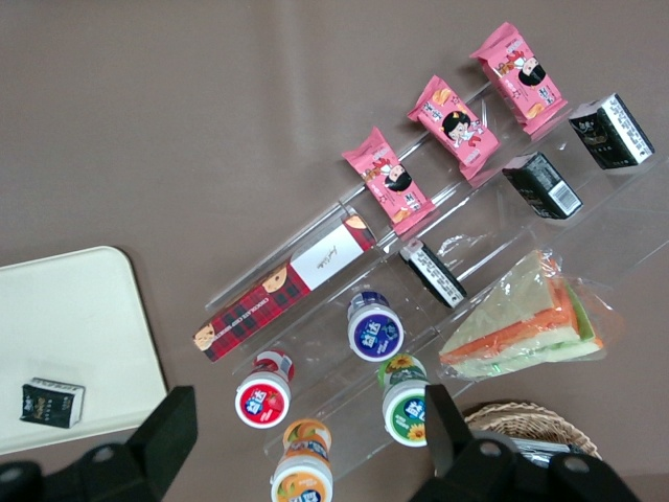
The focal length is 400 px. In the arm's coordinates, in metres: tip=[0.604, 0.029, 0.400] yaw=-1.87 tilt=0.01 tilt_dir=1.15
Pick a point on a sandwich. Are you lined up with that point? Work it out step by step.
Sandwich: pixel (517, 325)
Going straight down, the gripper lands at: (335, 265)
Error right in the image ~ 0.159 m
Error up in the image ~ -0.037 m
Image right, in the arm's axes = (cos(yaw), sin(yaw)) = (cos(-1.87), sin(-1.87)) = (-0.295, -0.956)
Image up, in the arm's axes = (-sin(yaw), cos(yaw)) = (0.956, -0.295)
Move = error right * image right + error up * image up = 0.159 * (-0.295, -0.956) + (-0.037) * (0.956, -0.295) = (-0.082, -0.141) m
New position = tip + move = (0.604, 0.029) + (-0.082, -0.141) = (0.522, -0.112) m
Length of the move = sqrt((-0.082)**2 + (-0.141)**2) = 0.163 m
Lined up (within 0.02 m)? 0.163 >= 0.02, so no
